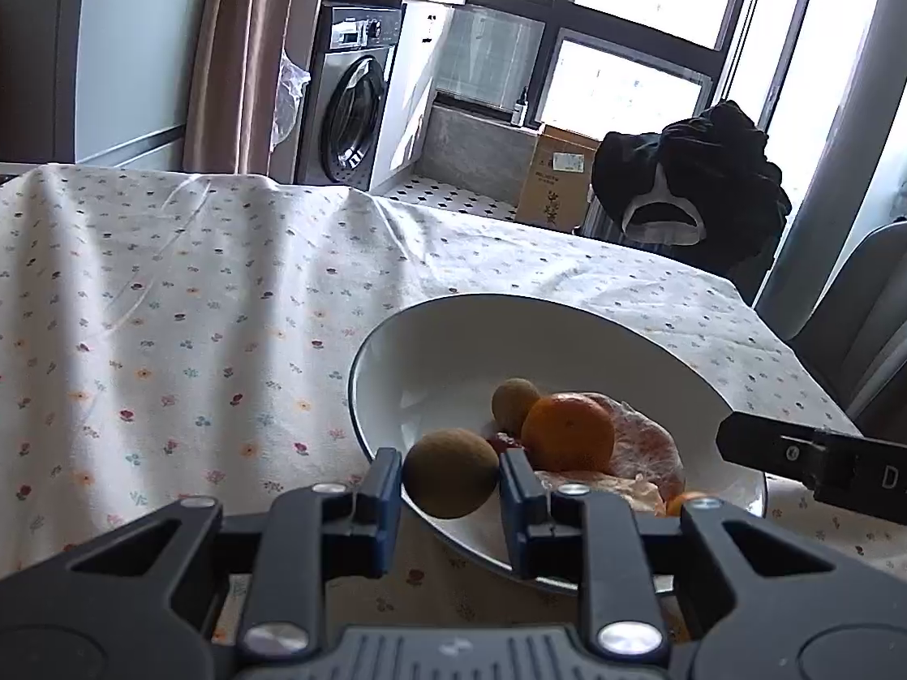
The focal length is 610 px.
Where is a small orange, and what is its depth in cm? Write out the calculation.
Pixel: (565, 428)
Edges: (521, 432), (614, 432)
Size in the image = 614 − 521 = 93 px
True size ≈ 4.4 cm
Distance = focal length × true size ÷ size in the image = 610 × 4.4 ÷ 93 = 28.9 cm
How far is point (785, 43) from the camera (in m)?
1.614
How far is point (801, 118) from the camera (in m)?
1.516
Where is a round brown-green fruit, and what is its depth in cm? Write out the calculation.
Pixel: (449, 471)
Edges: (450, 429), (450, 518)
Size in the image = 518 − 429 = 89 px
True size ≈ 2.1 cm
Distance = focal length × true size ÷ size in the image = 610 × 2.1 ÷ 89 = 14.4 cm
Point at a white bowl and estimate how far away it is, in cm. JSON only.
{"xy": [430, 365], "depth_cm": 31.1}
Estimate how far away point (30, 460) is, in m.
0.210
